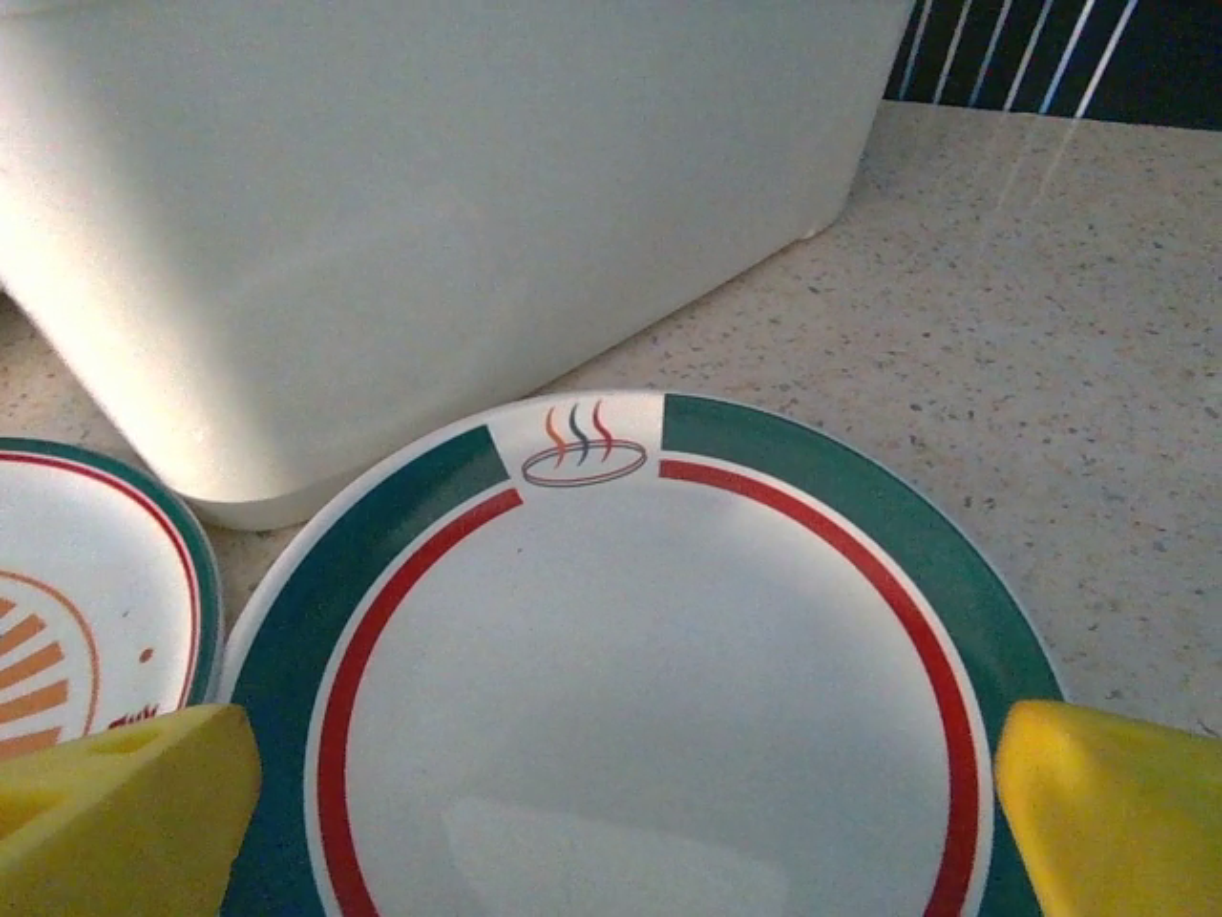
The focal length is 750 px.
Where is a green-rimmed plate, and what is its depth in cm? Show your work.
Pixel: (638, 654)
Endpoints: (228, 655), (1043, 655)
Apparent span = 1043 - 228 = 815 px
True span ~ 17.7 cm
Depth = focal length * true span / apparent span = 750 * 17.7 / 815 = 16.3 cm
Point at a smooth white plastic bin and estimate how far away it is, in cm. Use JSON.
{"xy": [308, 230], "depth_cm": 14.7}
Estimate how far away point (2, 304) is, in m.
0.254
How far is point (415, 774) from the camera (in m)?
0.158
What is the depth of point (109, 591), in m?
0.184
